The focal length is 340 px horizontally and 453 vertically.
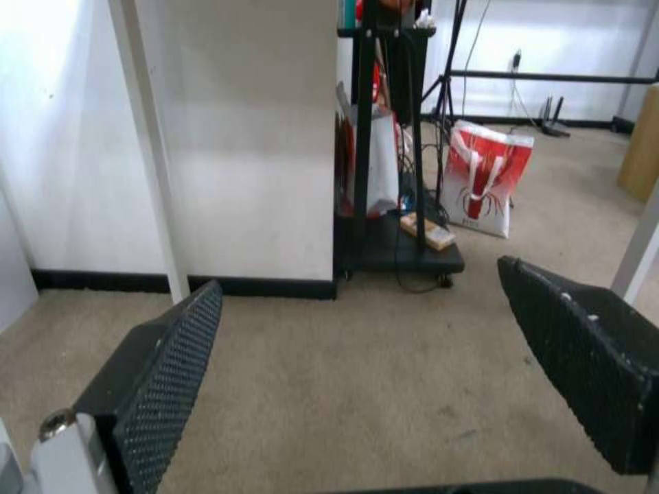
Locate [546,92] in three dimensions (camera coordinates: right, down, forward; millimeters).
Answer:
(1748, -988, 2714)

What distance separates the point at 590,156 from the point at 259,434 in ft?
8.363

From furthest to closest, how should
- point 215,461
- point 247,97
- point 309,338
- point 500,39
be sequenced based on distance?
1. point 500,39
2. point 309,338
3. point 247,97
4. point 215,461

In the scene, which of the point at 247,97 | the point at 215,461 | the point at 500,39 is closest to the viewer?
the point at 215,461

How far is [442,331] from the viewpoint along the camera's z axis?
0.915 metres

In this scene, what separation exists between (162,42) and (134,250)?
0.446 meters

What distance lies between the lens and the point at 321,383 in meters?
0.773

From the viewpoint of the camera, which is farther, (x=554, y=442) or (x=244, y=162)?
(x=244, y=162)

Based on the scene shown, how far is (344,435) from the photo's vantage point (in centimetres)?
67.8

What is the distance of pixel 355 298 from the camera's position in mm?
1003

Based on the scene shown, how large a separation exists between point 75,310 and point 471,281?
1.191 meters

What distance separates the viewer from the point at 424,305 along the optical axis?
0.992m

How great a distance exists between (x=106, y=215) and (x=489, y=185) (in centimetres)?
126.5

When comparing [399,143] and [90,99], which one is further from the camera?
[399,143]

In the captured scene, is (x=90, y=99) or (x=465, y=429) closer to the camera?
(x=465, y=429)

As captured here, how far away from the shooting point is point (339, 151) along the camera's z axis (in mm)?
1126

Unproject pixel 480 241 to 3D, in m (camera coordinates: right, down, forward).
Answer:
(0.568, -0.034, 1.286)

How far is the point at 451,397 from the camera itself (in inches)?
29.70

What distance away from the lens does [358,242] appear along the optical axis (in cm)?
104.8

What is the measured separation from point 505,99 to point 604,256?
5.991ft

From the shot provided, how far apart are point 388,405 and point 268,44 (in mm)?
660

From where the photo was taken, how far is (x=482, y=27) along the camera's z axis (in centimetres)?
258.0

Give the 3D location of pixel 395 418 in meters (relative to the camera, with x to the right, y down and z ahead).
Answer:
(0.134, 0.263, 0.708)
